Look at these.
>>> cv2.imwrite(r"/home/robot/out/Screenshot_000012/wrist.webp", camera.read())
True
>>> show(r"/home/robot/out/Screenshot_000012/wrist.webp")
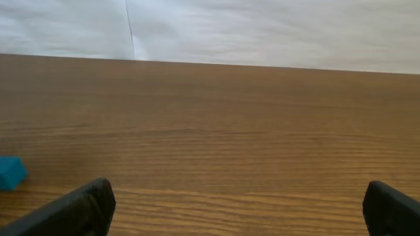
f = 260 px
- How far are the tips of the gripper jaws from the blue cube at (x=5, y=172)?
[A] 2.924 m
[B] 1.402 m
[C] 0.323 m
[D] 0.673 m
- [C]
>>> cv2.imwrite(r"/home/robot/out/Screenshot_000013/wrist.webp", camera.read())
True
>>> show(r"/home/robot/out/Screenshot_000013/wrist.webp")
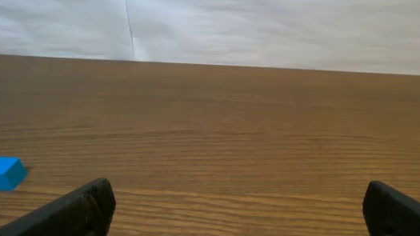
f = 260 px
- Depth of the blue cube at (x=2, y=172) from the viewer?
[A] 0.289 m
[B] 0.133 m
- [A]
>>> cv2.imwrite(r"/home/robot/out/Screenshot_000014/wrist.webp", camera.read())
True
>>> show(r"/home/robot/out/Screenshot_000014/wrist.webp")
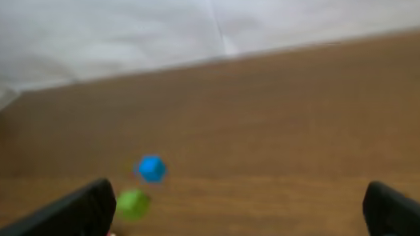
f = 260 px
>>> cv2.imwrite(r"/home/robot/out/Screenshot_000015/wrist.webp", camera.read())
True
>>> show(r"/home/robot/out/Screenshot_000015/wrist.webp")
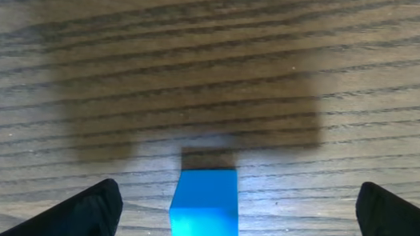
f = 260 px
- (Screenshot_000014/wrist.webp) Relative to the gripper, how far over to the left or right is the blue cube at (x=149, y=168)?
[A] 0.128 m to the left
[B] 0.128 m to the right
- [A]
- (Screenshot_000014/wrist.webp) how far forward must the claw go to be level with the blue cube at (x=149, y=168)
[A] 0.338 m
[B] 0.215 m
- [B]
